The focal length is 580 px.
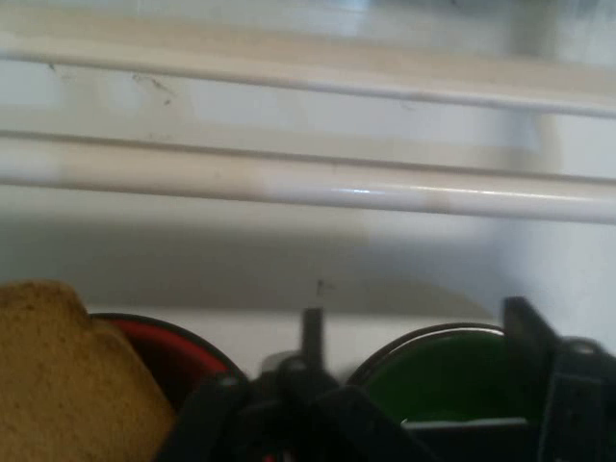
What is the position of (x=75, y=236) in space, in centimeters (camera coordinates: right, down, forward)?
(-12.8, 0.3, 32.3)

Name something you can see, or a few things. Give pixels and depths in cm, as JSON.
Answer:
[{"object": "red bowl", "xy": [177, 346], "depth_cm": 24.7}]

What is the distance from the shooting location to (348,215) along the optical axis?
13.83 inches

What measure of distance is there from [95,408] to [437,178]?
5.83 inches

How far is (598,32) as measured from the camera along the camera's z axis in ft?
1.41

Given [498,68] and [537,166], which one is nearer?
[498,68]

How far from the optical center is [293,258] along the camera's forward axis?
339 mm

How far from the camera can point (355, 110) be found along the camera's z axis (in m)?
0.37

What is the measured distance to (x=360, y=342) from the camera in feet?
1.08

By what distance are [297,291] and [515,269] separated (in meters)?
0.14

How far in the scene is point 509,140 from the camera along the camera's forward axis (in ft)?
1.28

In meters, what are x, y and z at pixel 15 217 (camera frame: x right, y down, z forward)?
(-0.160, -0.007, 0.321)

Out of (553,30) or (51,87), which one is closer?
(51,87)

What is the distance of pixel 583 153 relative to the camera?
0.40 metres

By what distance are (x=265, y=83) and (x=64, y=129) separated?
196 millimetres

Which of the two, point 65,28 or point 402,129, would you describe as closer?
point 65,28

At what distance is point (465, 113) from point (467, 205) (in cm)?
17.8

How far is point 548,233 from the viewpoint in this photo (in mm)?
367
